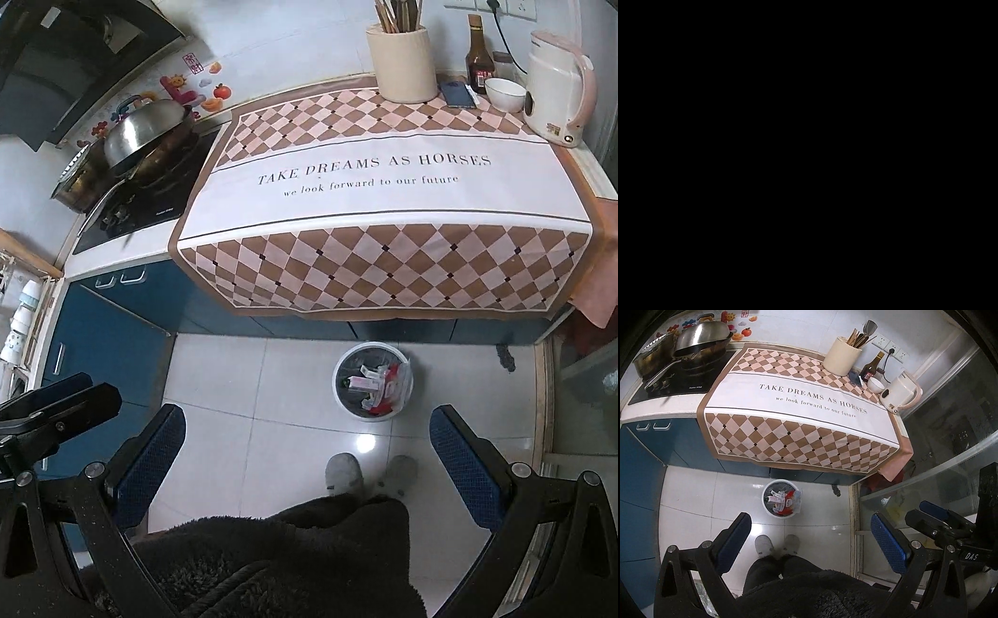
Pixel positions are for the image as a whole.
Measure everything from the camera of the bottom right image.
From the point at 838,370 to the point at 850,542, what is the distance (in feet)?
4.201

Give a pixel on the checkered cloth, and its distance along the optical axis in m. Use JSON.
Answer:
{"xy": [799, 404], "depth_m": 0.479}

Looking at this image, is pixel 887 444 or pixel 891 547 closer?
pixel 891 547

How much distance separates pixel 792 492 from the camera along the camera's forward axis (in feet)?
3.053

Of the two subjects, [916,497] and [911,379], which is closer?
[911,379]

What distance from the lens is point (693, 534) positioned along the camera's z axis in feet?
2.517

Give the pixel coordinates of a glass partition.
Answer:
(951, 443)

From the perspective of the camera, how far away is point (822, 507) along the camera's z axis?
3.882 feet

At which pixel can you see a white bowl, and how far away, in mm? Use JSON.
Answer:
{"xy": [876, 385], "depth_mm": 648}

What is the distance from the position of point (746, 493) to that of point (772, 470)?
32.9cm

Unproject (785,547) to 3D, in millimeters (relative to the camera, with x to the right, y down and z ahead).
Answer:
(-181, 548, 928)

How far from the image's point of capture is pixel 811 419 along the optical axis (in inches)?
18.40

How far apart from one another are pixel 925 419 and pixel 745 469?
1237 mm

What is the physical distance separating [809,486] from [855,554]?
2.459 feet

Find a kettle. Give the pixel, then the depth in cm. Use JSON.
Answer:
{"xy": [900, 391], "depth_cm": 54.6}

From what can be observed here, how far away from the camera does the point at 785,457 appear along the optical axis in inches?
24.85

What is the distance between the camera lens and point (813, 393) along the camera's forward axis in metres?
0.521

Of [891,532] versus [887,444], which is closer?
[891,532]

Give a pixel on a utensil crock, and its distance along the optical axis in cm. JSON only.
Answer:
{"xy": [842, 356], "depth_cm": 53.2}

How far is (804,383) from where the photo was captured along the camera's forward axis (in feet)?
1.747

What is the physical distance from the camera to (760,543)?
88.6 cm

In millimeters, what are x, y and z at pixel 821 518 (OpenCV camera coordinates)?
(92, 390, 1144)

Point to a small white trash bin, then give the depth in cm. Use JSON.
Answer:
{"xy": [767, 507], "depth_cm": 86.1}
